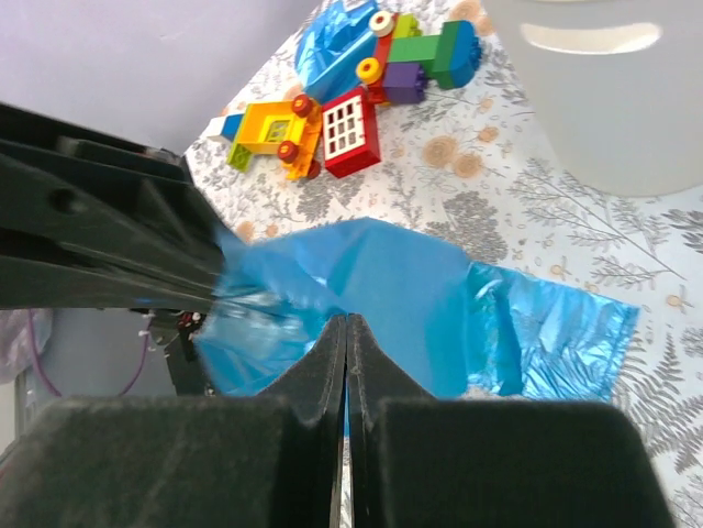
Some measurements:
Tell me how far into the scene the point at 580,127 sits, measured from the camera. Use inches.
11.2 inches.
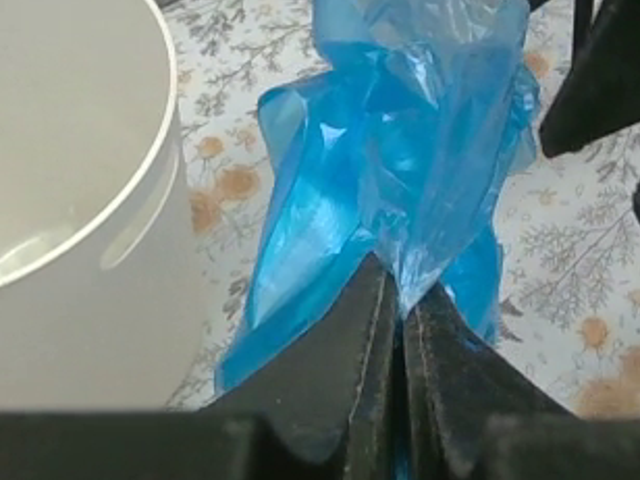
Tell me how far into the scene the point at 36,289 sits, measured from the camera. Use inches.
12.0 inches.
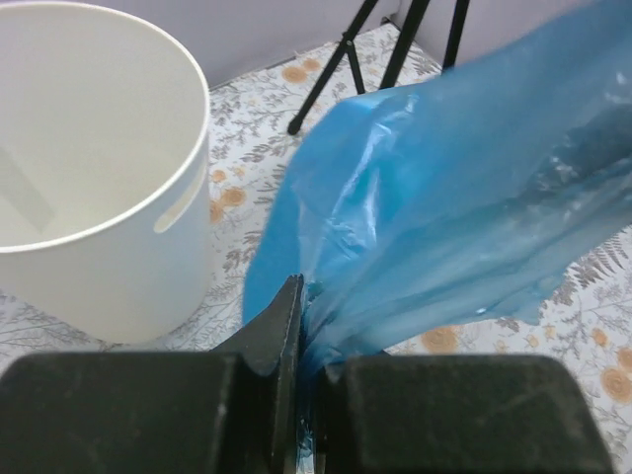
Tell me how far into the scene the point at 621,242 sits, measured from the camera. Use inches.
21.8 inches.
